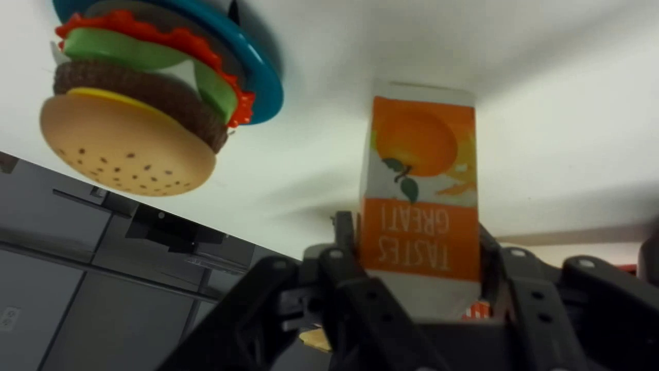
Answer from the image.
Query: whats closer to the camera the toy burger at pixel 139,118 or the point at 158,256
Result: the toy burger at pixel 139,118
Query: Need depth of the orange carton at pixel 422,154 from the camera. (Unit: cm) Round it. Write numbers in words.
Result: fifteen centimetres
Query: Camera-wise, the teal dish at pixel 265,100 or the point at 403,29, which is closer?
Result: the point at 403,29
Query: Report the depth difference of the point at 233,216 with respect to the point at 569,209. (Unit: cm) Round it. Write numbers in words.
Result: twenty-five centimetres
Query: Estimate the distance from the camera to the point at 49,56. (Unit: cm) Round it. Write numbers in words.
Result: twenty-two centimetres
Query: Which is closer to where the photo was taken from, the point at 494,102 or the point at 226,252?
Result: the point at 494,102
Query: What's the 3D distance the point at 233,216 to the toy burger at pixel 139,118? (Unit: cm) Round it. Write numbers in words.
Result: thirty-five centimetres
